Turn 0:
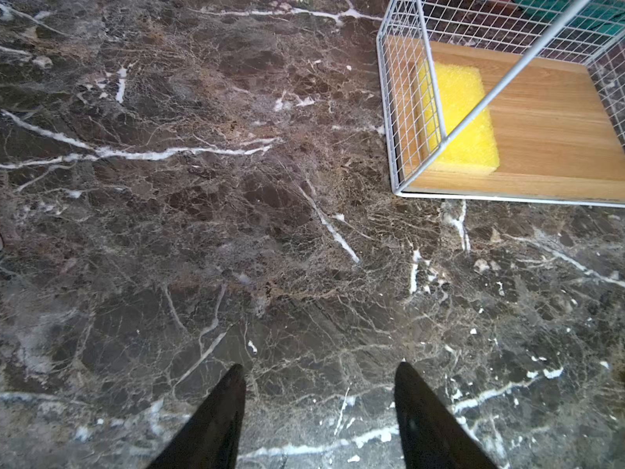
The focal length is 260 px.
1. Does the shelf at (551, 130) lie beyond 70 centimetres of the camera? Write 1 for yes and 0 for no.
0
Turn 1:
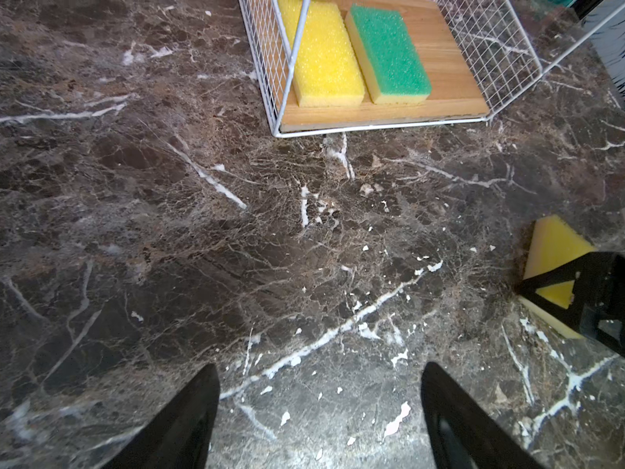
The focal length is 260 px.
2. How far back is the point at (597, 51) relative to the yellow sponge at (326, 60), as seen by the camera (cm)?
30.8 centimetres
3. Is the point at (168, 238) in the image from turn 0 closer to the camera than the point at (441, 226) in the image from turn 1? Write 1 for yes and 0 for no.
1
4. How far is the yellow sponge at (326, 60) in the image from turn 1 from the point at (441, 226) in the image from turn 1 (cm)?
20.4 centimetres
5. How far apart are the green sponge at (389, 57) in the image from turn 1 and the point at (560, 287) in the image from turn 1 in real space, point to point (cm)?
29.0 centimetres
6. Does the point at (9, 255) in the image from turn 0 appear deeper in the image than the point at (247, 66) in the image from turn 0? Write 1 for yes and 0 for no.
0
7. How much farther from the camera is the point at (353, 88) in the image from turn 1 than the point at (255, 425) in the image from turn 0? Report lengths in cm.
7.3 centimetres
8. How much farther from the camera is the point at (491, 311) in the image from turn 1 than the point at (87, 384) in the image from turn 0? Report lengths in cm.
8.8 centimetres
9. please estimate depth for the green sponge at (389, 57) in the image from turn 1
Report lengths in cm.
29.4 centimetres
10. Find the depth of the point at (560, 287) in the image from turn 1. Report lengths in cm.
26.0 centimetres
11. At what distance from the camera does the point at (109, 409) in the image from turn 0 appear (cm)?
18.5 centimetres
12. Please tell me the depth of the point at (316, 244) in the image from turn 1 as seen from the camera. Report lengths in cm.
24.3 centimetres
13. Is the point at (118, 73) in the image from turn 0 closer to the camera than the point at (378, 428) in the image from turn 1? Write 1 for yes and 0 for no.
0
